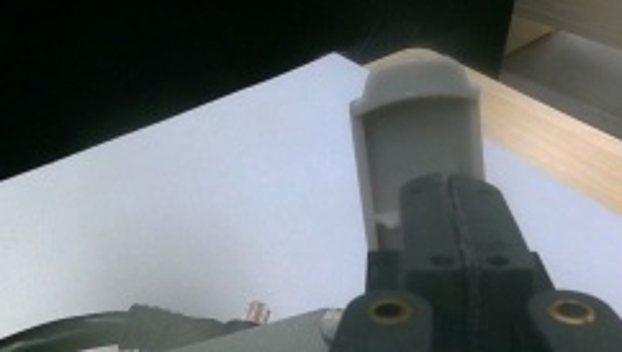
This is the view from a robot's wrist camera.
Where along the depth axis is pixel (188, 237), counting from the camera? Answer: 13.7 inches
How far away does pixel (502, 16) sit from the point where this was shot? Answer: 48.3 inches
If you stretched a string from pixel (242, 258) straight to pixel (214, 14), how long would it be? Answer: 20.5 inches
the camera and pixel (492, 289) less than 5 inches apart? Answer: Yes
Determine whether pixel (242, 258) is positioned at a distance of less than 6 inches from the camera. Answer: No
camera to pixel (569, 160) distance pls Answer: 15.6 inches
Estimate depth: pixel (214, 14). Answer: 30.3 inches
